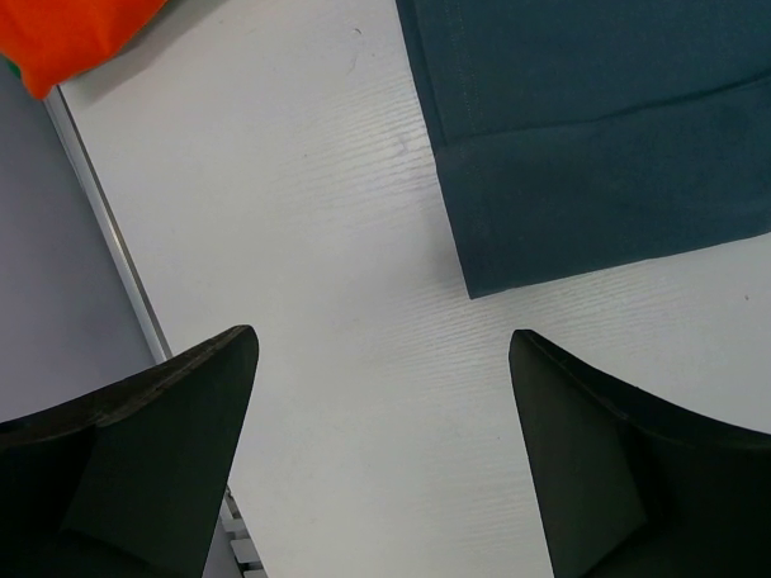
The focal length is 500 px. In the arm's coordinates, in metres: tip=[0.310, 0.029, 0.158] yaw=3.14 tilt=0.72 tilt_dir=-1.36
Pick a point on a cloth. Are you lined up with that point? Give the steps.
Cloth: at (618, 115)
Going straight down, the gripper lands at: (438, 266)
Error right in the picture ≈ 0.091 m
Error up in the picture ≈ 0.081 m
Picture right, in the arm's axes = (cos(yaw), sin(yaw)) = (cos(3.14), sin(3.14)) = (-1.000, 0.002)
Picture up, in the arm's axes = (-sin(yaw), cos(yaw)) = (-0.002, -1.000)
Move = error right × picture right + error up × picture up = 0.091 × (-1.000, 0.002) + 0.081 × (-0.002, -1.000) = (-0.091, -0.081) m
Goal = tip + move = (0.310, 0.029) + (-0.091, -0.081) = (0.219, -0.052) m
Distance to move = √((-0.091)² + (-0.081)²) = 0.122 m
Lined up (within 0.02 m)? 0.122 ≥ 0.02, so no
